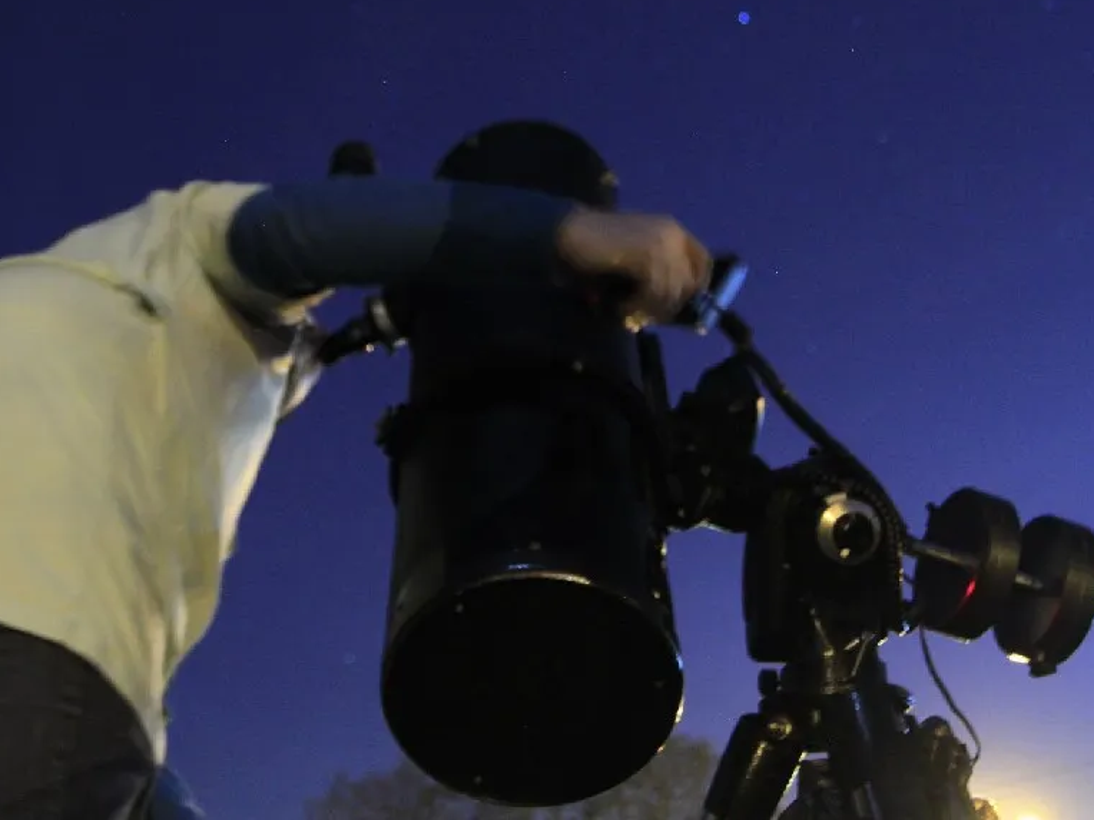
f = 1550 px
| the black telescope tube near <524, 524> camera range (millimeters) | 1248 |
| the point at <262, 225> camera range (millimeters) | 1270 |
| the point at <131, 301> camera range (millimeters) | 1218 |
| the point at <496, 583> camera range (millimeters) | 1223 |
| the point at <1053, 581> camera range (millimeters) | 1574 |
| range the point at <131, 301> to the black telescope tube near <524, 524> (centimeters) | 36.0 |
